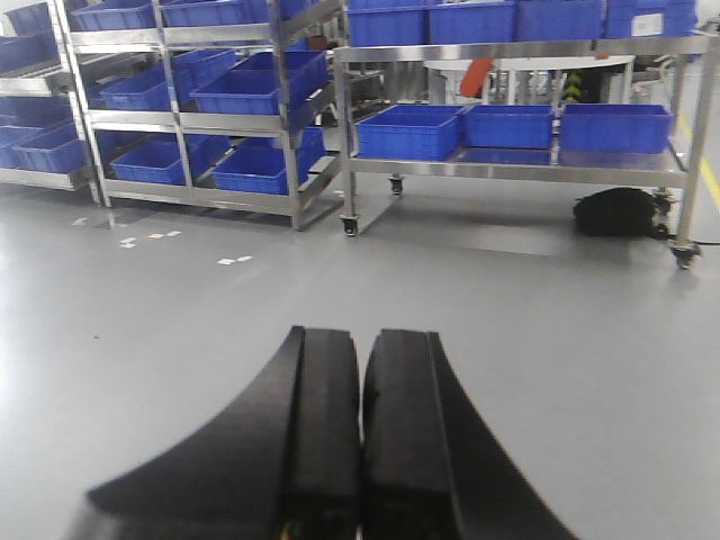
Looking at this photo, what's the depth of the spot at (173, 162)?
About 10.4 feet.
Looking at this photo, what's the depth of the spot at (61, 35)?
About 9.2 feet.
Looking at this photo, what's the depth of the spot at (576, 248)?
About 7.7 feet.
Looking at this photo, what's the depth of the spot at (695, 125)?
About 6.7 feet.
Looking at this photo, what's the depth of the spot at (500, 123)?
About 8.4 feet.
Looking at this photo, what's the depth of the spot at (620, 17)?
About 6.9 feet.
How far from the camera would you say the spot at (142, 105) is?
About 9.3 feet.
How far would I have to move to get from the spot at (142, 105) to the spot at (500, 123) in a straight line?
About 5.8 feet.
